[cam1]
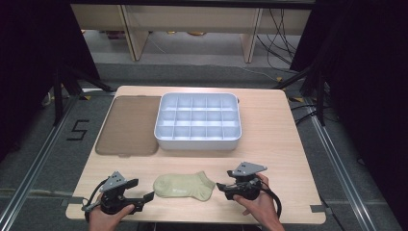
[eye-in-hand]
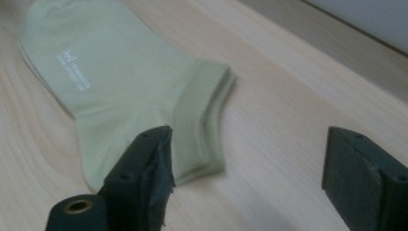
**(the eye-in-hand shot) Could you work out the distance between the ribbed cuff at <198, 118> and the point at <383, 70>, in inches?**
4.6

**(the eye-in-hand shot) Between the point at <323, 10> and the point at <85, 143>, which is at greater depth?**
point at <323, 10>

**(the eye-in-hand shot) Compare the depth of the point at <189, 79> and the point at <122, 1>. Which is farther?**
point at <122, 1>

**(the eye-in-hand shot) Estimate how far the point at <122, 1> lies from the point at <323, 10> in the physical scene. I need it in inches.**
6.1

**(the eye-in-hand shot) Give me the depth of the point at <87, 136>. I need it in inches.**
7.0

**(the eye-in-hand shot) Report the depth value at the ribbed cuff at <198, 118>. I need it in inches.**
6.9

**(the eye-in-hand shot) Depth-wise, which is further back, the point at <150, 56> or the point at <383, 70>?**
point at <150, 56>

